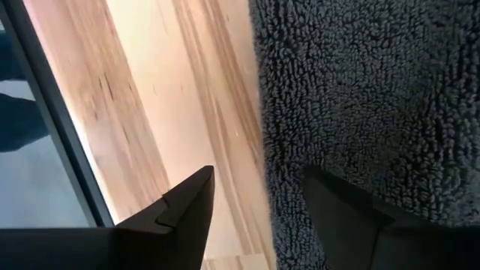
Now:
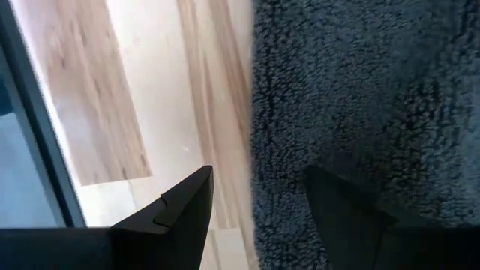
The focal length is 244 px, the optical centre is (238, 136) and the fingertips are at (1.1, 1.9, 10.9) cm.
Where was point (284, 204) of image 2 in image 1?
[302, 237]
